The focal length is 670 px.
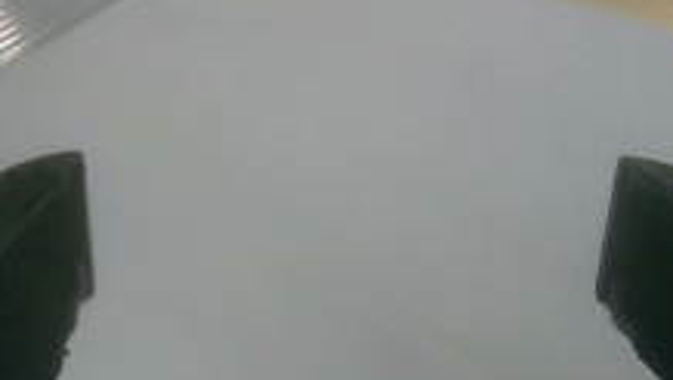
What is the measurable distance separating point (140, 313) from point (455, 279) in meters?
0.111

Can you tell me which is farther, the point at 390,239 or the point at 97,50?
the point at 97,50

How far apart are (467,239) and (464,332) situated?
0.038 metres

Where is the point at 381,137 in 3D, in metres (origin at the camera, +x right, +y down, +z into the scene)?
(0.018, -0.023, 0.287)

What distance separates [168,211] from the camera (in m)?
0.267

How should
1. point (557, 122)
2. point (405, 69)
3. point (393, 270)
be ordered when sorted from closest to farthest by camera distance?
point (393, 270)
point (557, 122)
point (405, 69)

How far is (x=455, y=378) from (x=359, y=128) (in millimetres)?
117

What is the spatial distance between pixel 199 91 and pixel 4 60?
11.5cm

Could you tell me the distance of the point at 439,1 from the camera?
1.150 ft

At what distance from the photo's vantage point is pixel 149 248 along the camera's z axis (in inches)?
10.05

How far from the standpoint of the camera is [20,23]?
0.335m

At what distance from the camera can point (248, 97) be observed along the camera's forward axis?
0.310m

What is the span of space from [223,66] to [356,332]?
0.522 feet

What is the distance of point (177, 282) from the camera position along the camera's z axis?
0.800 ft

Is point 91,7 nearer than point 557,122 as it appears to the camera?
No

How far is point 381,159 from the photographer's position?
27.9 centimetres

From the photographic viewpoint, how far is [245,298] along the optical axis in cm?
23.9

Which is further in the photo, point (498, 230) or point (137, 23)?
point (137, 23)

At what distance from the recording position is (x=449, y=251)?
0.811ft

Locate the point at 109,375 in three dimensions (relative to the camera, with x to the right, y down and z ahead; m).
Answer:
(-0.075, 0.061, 0.221)

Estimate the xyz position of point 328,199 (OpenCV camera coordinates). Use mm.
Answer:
(-4, 3, 267)

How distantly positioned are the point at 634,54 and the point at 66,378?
0.272m

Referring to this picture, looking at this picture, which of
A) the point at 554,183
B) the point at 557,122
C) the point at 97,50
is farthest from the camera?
the point at 97,50
